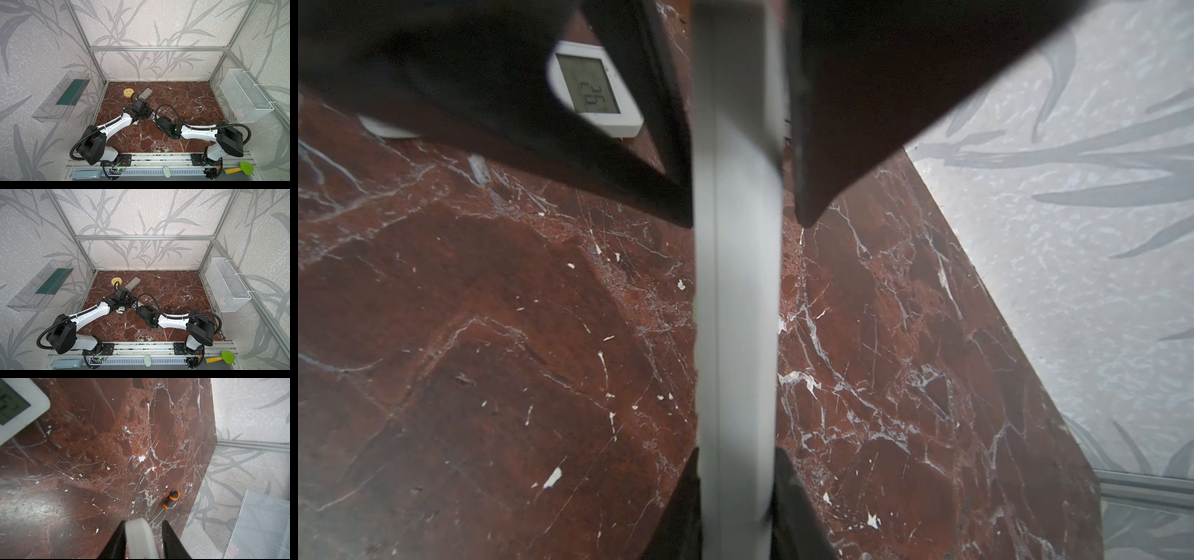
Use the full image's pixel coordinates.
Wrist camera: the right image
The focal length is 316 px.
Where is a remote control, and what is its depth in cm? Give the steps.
Position in the image: (738, 315)
Opposite edges: (695, 280), (780, 280)
Apparent size = 780 - 695 = 85 px
Physical size ≈ 1.5 cm
Depth = focal length · physical size / apparent size = 316 · 1.5 / 85 = 5.6 cm
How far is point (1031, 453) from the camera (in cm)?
40.7
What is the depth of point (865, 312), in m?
0.301
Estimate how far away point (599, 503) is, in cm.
15.1
